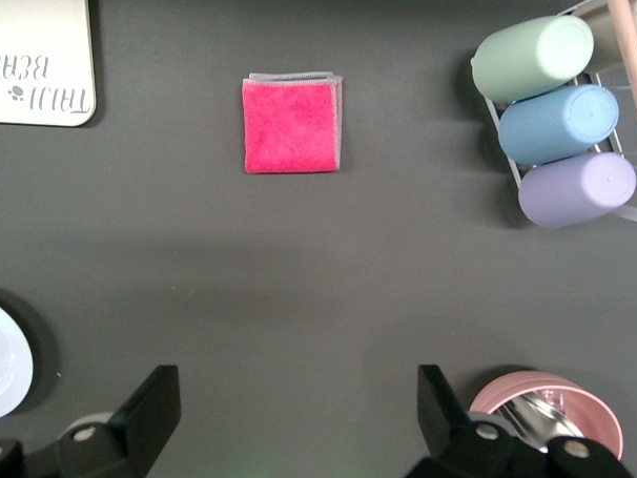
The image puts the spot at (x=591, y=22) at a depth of 38.5 centimeters.
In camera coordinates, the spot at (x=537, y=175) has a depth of 44.7 centimeters.
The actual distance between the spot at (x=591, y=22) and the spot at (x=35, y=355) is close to 83.0 centimeters.
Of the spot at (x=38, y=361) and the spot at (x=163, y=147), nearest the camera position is the spot at (x=163, y=147).
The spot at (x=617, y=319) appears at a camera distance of 57.3 centimeters.
